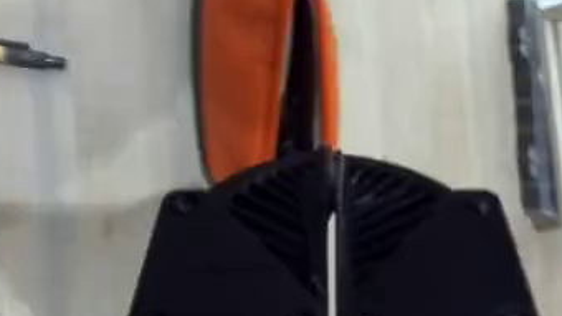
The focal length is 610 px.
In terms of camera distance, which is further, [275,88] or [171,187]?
[171,187]

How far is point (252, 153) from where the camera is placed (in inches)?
14.50

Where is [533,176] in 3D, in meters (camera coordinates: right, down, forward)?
(0.221, 0.016, 0.517)

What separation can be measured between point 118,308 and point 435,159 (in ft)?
0.88

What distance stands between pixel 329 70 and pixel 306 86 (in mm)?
20

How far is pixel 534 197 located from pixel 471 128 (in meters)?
0.08

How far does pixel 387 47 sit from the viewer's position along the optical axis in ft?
1.58

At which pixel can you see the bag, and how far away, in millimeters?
(255, 40), 361 millimeters

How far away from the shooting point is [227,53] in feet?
1.24

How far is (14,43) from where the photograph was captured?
0.38m

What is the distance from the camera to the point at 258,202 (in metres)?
0.17

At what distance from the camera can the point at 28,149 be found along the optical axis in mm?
388

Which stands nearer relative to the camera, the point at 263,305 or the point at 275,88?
the point at 263,305

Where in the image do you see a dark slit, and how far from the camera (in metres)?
[306,57], 0.358 metres

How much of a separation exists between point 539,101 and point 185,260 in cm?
43.7

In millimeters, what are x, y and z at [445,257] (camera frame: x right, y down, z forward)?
(39, 23, 141)

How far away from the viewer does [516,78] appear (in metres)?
0.53

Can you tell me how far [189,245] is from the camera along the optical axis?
0.15m

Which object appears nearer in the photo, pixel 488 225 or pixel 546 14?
pixel 488 225
